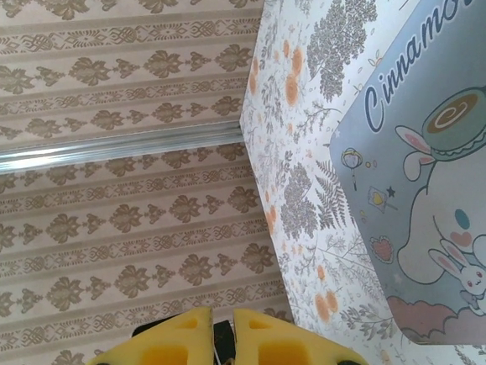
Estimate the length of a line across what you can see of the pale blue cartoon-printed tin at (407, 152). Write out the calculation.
Physical size ≈ 15.1 cm
Edges: (407, 22), (407, 335)
Size in pixels = 335 − 22 = 313 px
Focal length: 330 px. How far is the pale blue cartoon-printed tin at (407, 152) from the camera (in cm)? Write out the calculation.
Distance = focal length × physical size / size in pixels = 330 × 15.1 / 313 = 15.9 cm
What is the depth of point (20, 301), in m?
0.652
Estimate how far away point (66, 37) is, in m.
0.526
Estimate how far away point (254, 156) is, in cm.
67.7
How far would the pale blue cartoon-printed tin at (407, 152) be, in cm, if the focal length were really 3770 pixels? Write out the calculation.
Distance = focal length × physical size / size in pixels = 3770 × 15.1 / 313 = 181.9 cm
